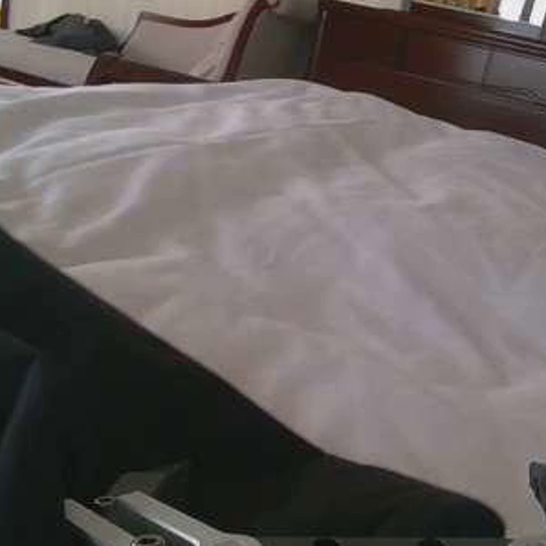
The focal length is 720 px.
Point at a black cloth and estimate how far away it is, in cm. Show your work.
Position in the image: (76, 32)
Edge pixels: (38, 24), (116, 41)
Apparent size = sqrt((116 - 38)**2 + (41 - 24)**2) = 80 px
Physical size ~ 40.9 cm
Distance = focal length * physical size / apparent size = 720 * 40.9 / 80 = 368.1 cm
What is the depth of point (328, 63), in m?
3.10
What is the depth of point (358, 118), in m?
1.13
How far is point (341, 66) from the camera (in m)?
3.08
